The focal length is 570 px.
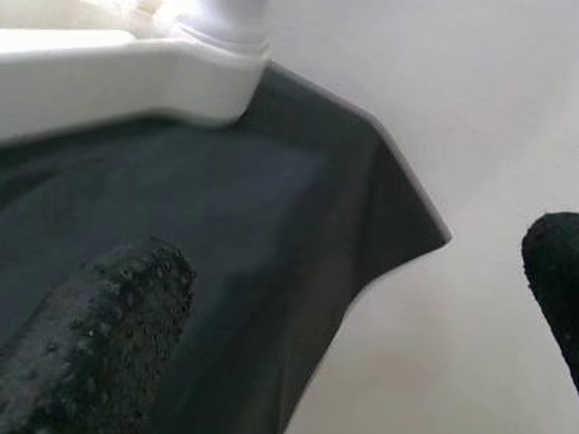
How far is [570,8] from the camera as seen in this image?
40.5 centimetres

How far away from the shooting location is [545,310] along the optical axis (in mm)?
93

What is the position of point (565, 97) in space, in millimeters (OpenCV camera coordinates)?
(220, -95, 432)

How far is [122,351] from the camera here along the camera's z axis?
74 millimetres

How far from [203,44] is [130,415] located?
0.24 m

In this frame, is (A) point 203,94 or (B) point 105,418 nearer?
(B) point 105,418

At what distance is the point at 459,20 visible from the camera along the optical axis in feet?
1.41

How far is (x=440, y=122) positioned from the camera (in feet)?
1.52

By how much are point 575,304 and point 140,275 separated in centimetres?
6.5

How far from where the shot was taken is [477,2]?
42.0cm

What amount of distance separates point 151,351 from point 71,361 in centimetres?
2.0

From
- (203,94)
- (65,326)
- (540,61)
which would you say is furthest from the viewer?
(540,61)

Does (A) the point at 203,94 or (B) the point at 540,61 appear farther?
(B) the point at 540,61

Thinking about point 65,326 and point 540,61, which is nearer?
point 65,326

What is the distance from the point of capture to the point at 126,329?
7.6 cm

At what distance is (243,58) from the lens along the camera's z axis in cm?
29.8

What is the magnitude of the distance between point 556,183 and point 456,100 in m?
0.11

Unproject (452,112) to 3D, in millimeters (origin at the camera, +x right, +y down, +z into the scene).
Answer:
(136, -87, 459)

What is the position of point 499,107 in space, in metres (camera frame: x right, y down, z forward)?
(0.172, -0.090, 0.449)

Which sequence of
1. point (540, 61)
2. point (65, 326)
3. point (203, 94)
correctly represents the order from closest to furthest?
point (65, 326) < point (203, 94) < point (540, 61)

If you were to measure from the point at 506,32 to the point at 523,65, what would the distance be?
0.03 m

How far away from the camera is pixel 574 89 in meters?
0.43

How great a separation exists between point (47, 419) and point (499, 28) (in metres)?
0.44
